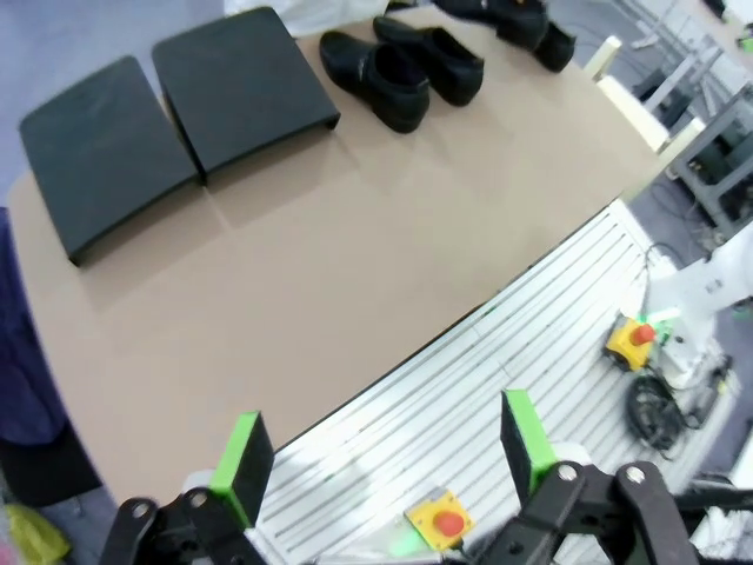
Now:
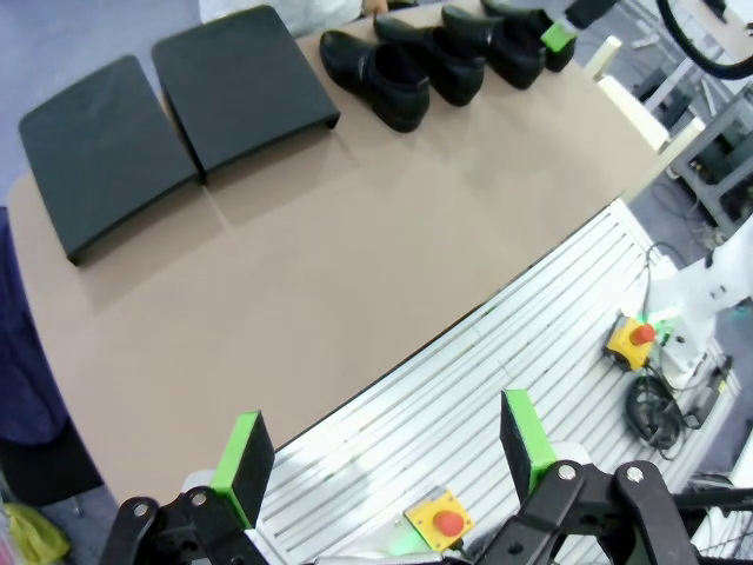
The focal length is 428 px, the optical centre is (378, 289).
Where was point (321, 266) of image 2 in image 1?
[321, 267]
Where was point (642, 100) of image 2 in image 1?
[642, 101]
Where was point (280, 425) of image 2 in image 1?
[280, 426]
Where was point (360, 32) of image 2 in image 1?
[360, 32]
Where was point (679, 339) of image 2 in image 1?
[678, 339]
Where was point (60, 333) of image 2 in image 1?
[60, 334]
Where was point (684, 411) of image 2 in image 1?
[684, 411]
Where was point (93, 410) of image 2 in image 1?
[93, 410]
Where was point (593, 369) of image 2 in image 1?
[593, 369]
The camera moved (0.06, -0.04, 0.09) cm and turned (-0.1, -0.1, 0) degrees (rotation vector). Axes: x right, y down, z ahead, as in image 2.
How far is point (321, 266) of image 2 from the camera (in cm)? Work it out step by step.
In image 1: (321, 267)
Lens distortion: small
Corrected for the turn = (321, 267) rotated by (0.1, 0.1, 0) degrees = (322, 266)
Parallax in x = 322 − 321 = 1 px, too small to triangulate
Depth by eye ≈ 57.2 cm
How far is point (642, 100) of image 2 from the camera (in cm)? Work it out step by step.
In image 1: (642, 101)
Lens distortion: too large to triangulate
Depth by eye ≈ 218.3 cm
